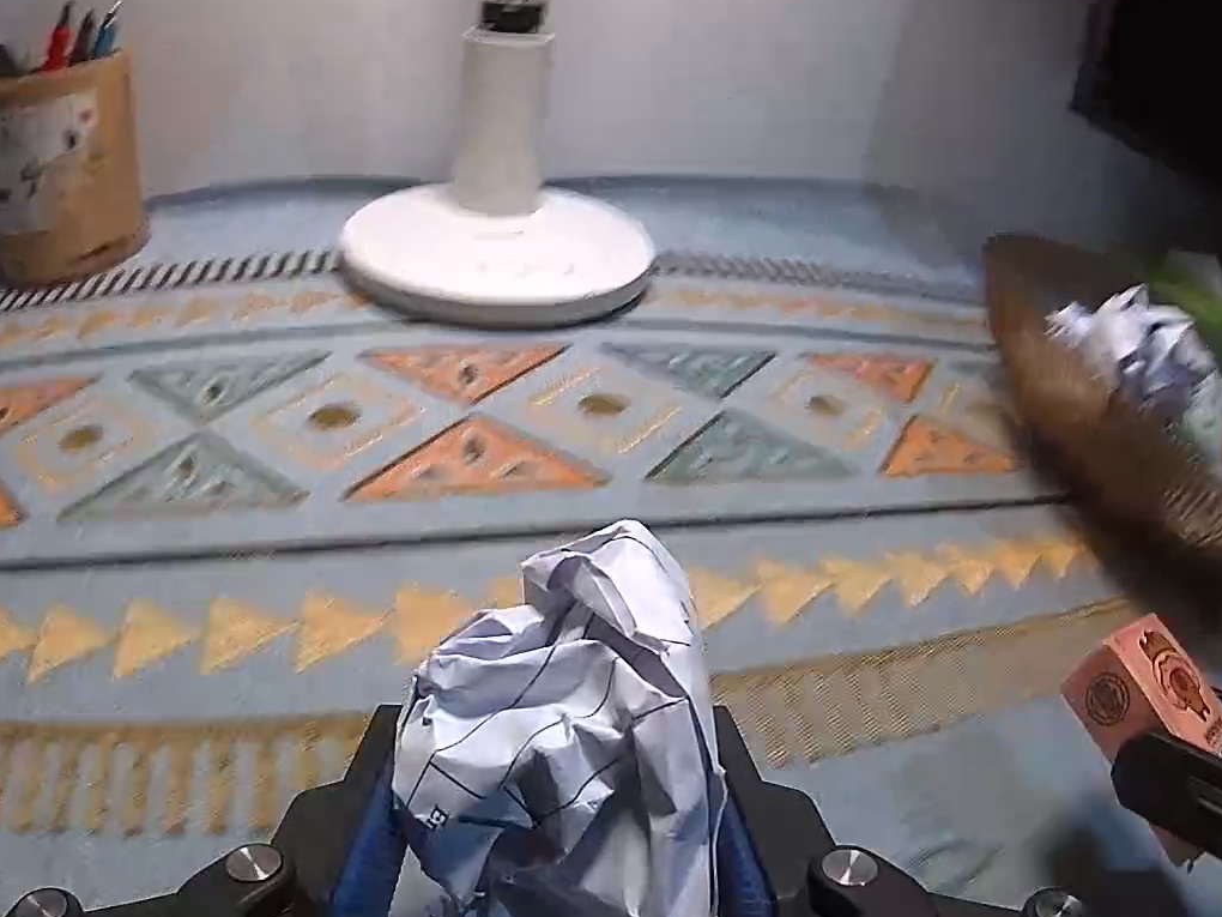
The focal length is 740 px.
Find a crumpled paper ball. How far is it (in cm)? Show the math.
Location: (574, 767)
Edge pixels: (392, 778), (717, 749)
Size in pixels = √((717 - 392)² + (778 - 749)²) = 326 px
True size ≈ 4.3 cm
Depth = focal length × true size / size in pixels = 740 × 4.3 / 326 = 9.8 cm
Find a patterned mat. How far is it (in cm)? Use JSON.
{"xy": [77, 575], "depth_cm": 19.2}
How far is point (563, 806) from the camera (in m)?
0.09
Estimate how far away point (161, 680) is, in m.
0.17
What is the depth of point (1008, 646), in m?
0.21
